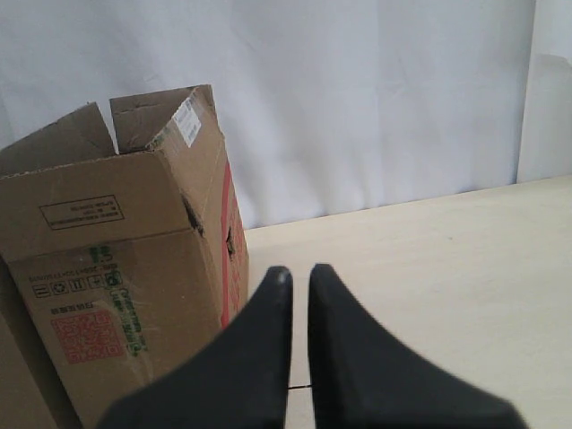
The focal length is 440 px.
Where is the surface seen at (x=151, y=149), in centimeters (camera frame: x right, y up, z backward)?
(-8.9, 4.3, -29.1)

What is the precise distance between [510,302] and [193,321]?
301 mm

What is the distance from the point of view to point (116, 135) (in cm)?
53.3

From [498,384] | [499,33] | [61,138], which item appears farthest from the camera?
[499,33]

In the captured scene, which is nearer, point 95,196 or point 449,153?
point 95,196

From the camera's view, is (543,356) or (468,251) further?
(468,251)

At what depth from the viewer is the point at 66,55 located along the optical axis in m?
0.610

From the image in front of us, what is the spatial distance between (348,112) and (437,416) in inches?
24.15

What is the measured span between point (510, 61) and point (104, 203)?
0.560 meters

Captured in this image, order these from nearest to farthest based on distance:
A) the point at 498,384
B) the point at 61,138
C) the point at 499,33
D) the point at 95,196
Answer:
the point at 95,196 < the point at 498,384 < the point at 61,138 < the point at 499,33

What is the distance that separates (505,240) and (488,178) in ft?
0.568

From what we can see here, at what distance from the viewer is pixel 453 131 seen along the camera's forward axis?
64.6 centimetres

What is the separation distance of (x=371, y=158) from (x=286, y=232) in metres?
0.171

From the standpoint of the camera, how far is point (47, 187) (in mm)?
302

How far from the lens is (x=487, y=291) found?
0.457 meters

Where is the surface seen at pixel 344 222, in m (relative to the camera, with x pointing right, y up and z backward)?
(0.089, -0.011, -0.668)

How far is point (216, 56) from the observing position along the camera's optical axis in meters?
0.605

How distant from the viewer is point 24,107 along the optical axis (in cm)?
64.3

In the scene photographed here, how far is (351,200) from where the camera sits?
2.281ft

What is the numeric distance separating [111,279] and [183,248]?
0.205 ft

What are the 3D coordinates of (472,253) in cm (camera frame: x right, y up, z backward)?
(21.8, -4.6, -52.5)

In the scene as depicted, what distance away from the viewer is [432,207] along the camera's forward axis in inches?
25.95

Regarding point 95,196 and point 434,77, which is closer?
point 95,196
